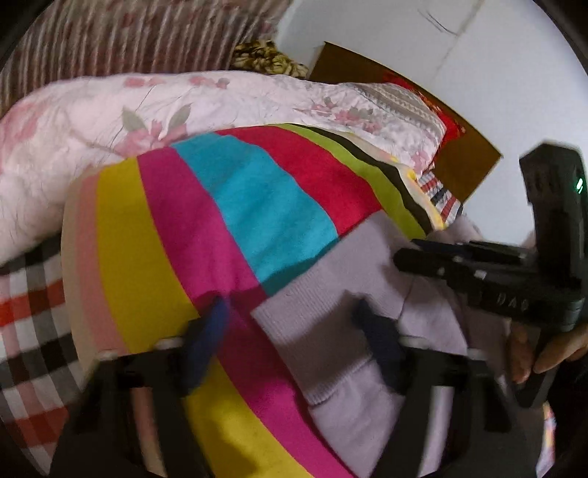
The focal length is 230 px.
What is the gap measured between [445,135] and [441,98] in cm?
31.9

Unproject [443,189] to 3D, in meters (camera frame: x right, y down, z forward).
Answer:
(0.894, -0.313, 1.124)

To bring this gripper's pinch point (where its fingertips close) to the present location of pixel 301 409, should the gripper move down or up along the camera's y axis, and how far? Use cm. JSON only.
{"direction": "down", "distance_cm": 4.7}

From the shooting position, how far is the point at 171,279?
0.109 meters

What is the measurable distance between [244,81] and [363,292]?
834 mm

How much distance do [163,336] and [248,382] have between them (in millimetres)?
47

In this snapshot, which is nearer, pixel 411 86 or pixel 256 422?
pixel 256 422

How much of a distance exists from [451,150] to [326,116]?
2.805ft

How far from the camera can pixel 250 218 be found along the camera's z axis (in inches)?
5.57

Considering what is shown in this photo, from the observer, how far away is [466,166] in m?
1.049

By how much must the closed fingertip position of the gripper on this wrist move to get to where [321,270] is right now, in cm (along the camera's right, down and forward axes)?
(1.7, -1.8, 0.1)

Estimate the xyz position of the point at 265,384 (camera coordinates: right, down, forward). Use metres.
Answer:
(-0.013, 0.067, 0.093)

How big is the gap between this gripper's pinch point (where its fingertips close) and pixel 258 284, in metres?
0.024

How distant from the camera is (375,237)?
0.157m

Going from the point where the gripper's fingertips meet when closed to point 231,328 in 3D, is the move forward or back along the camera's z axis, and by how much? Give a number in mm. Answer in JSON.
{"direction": "back", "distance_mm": 26}

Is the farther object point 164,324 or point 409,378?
point 164,324

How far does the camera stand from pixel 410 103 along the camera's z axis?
876 mm

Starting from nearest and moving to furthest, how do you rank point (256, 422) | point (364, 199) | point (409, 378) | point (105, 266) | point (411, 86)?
1. point (409, 378)
2. point (256, 422)
3. point (105, 266)
4. point (364, 199)
5. point (411, 86)

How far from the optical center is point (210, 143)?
204 mm

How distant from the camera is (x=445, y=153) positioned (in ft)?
3.620

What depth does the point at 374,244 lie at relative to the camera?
154 mm

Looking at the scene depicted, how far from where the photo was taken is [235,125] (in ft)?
1.169

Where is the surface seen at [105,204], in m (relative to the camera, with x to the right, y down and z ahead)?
(-0.146, -0.029, 0.131)

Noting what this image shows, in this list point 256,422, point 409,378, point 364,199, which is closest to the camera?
point 409,378

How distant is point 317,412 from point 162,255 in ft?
0.384

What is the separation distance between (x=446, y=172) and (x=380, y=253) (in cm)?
142.2

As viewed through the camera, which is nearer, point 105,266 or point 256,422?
point 256,422
